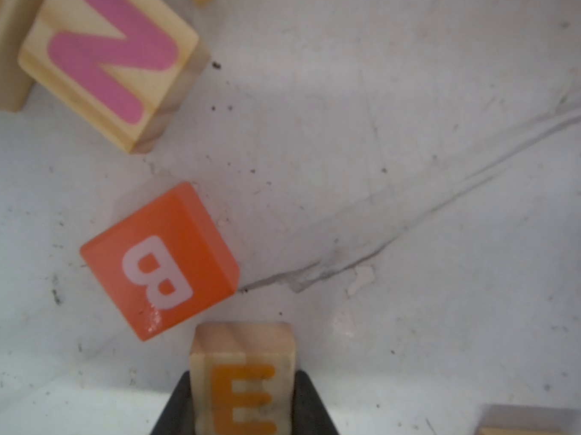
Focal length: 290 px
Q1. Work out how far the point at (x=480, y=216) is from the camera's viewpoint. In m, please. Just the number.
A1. 0.090

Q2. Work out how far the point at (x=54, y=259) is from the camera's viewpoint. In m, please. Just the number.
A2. 0.079

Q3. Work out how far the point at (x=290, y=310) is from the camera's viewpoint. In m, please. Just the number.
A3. 0.091

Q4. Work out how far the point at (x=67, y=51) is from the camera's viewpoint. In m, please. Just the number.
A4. 0.056

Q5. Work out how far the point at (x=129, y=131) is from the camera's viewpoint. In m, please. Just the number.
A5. 0.061

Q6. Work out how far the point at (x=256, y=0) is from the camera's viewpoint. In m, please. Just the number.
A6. 0.071

